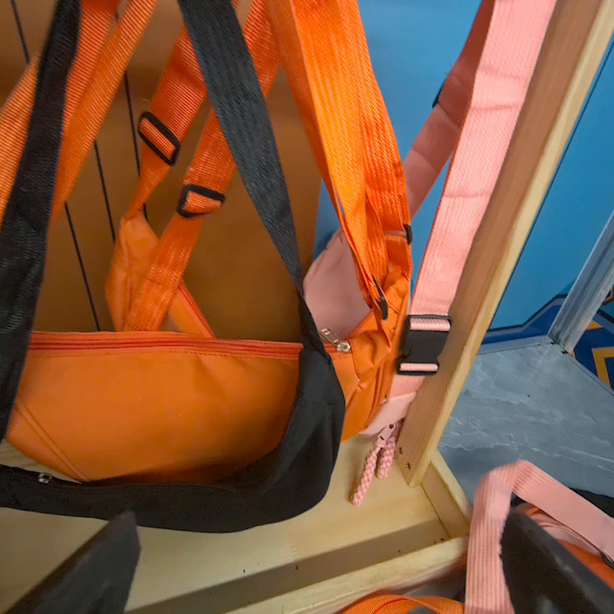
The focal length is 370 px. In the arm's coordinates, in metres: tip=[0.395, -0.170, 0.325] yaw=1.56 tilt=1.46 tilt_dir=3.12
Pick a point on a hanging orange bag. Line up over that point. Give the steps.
Hanging orange bag: pixel (159, 394)
Spot straight below the gripper: below the picture
Offset right in the picture ~ -0.118 m
Offset up in the picture ~ 0.177 m
Picture right, in the arm's axes = (cos(yaw), sin(yaw)) = (cos(1.56), sin(1.56)) = (0.011, 1.000)
Picture up, in the arm's axes = (-sin(yaw), cos(yaw)) = (-1.000, 0.011)
Move = offset right * picture right + offset up * picture up = -0.118 * (0.011, 1.000) + 0.177 * (-1.000, 0.011) = (-0.178, -0.116) m
Goal = tip + move = (0.395, -0.170) + (-0.178, -0.116) = (0.217, -0.286) m
Distance to move = sqrt((-0.178)**2 + (-0.116)**2) = 0.212 m
Lined up before the move (within 0.02 m)? 0.212 >= 0.02, so no
